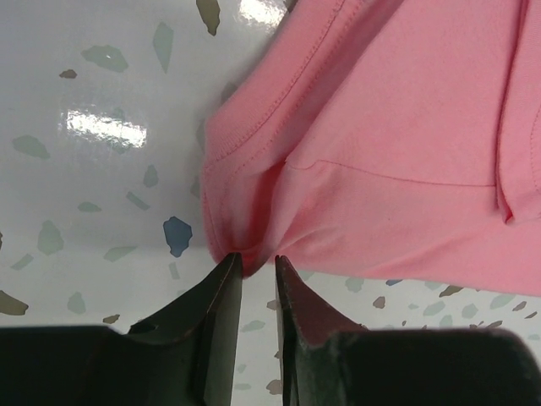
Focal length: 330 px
- ok so the surface at (372,133) and the surface at (483,290), which one is further away from the camera in this shot
- The surface at (483,290).
- which is deeper the surface at (359,171) or the surface at (73,53)
- The surface at (359,171).
- How far from the surface at (297,172) is the surface at (359,171)? [inches]
- 1.2 inches.
- How far is the surface at (37,178) from where the picture was taken? [inches]
- 4.9 inches.
- Estimate how far from the lens the surface at (297,172) is. [inches]
- 5.5 inches.
